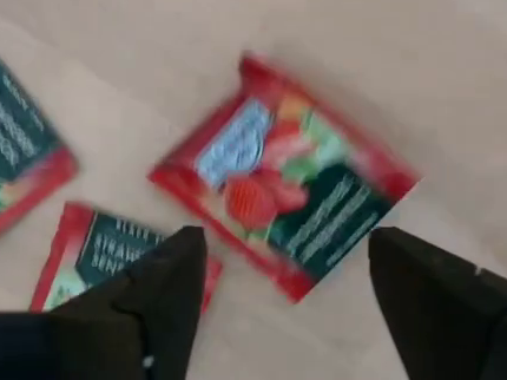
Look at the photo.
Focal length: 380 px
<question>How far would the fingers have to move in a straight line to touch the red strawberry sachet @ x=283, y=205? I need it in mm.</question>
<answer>Roughly 49 millimetres.</answer>
